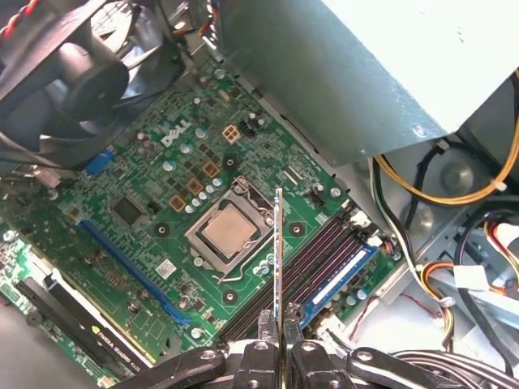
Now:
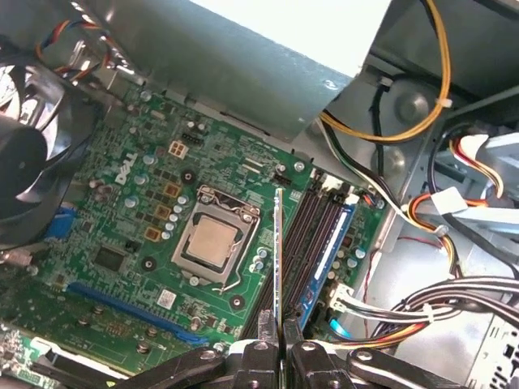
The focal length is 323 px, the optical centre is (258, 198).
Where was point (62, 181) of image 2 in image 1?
[120, 124]
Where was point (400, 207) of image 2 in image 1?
[415, 265]
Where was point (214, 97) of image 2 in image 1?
[284, 99]
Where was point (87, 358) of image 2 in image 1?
[83, 296]
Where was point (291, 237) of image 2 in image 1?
[303, 255]
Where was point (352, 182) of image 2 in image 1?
[378, 225]
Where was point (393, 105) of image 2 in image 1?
[441, 169]
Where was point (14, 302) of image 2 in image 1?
[32, 218]
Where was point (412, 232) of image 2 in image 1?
[415, 293]
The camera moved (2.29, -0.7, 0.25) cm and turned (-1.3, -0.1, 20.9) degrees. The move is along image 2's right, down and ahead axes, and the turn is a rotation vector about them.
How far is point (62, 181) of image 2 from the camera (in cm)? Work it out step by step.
In image 1: (120, 124)
Lens distortion: small
Corrected for the turn = (120, 124) rotated by (1.3, 0.1, -20.9) degrees = (101, 171)
Parallax in x = 101 − 62 = 39 px
Pixels from centre = 101 − 258 = -157 px
Depth = (focal length × move right − pixels from centre × move ahead) / parallax = (323 × 2.29 − (-157) × 0.25) / 39 = (739.67 − (-39.25)) / 39 = 778.92 / 39 = 20.0 cm
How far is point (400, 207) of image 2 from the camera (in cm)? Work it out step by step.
In image 1: (415, 265)
Lens distortion: small
Corrected for the turn = (415, 265) rotated by (1.3, 0.1, -20.9) degrees = (428, 197)
Parallax in x = 428 − 400 = 28 px
Pixels from centre = 428 − 258 = 170 px
Depth = (focal length × move right − pixels from centre × move ahead) / parallax = (323 × 2.29 − 170 × 0.25) / 28 = (739.67 − 42.5) / 28 = 697.17 / 28 = 24.9 cm
